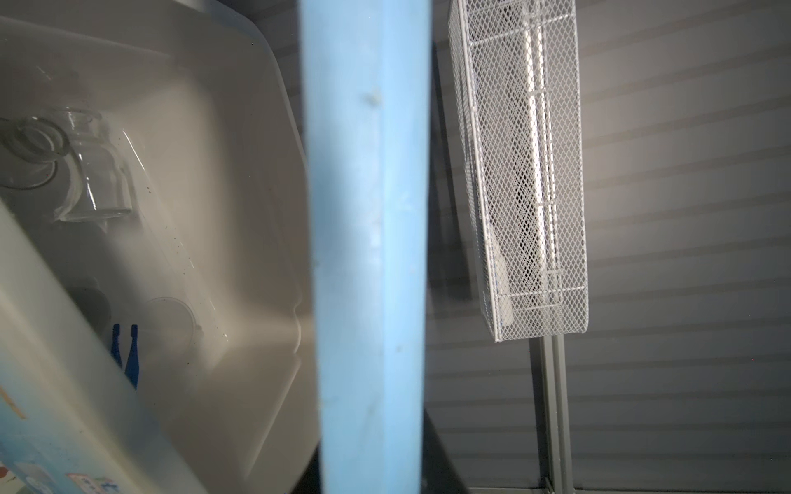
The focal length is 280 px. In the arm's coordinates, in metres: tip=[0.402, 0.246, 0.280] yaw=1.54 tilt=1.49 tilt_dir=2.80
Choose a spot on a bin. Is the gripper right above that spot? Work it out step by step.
Bin: at (239, 128)
Going straight down, the gripper lands at: (139, 421)
Error right in the image ~ -0.015 m (as if seen from straight overhead; perspective puts the point's pixel right of the landing spot)
Error up in the image ~ 0.244 m
Image right, in the arm's axes = (cos(yaw), sin(yaw)) = (cos(1.54), sin(1.54)) = (0.031, 1.000)
Image up, in the arm's axes = (-sin(yaw), cos(yaw)) = (-1.000, 0.031)
Move = error right * image right + error up * image up = -0.015 * (0.031, 1.000) + 0.244 * (-1.000, 0.031) = (-0.244, -0.007) m
Goal = tip + move = (0.402, 0.246) + (-0.244, -0.007) = (0.158, 0.239) m
Distance to move = sqrt((-0.244)**2 + (-0.007)**2) = 0.244 m
Lined up (within 0.02 m)? 0.244 >= 0.02, so no
